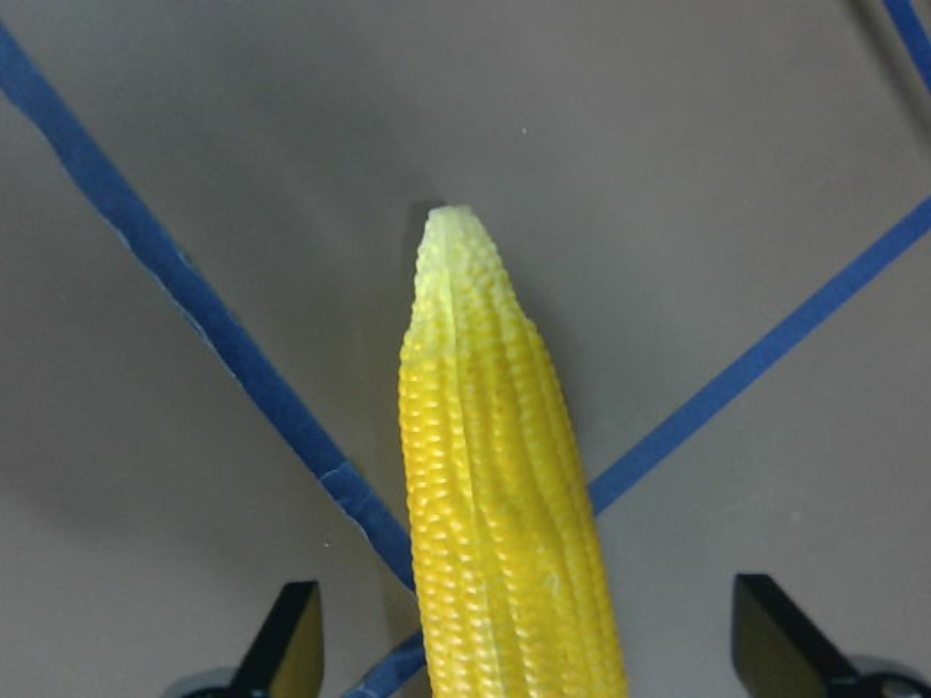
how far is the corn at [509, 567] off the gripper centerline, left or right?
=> left by 0.1 in
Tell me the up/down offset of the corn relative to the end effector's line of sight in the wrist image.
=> up by 0.3 in
